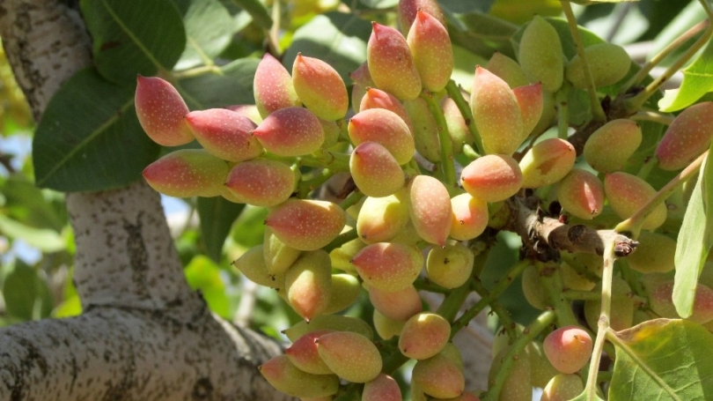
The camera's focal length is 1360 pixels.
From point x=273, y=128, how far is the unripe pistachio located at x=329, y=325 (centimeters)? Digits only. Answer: 5.5
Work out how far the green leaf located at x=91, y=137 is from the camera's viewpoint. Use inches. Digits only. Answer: 17.5
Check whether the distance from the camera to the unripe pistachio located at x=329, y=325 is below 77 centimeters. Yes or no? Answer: Yes
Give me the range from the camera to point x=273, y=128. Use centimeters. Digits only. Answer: 32.6
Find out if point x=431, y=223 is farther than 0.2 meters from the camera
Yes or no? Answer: Yes
